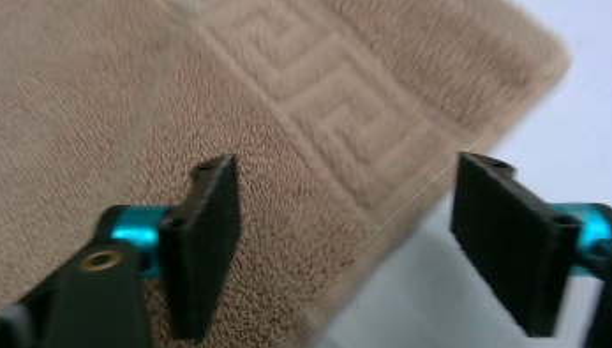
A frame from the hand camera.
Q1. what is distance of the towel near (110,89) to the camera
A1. 14.0cm

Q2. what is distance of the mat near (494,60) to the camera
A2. 13.3cm

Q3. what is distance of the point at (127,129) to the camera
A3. 12.9cm

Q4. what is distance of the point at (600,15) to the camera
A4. 14.8cm

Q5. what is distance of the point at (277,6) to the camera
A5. 14.6cm

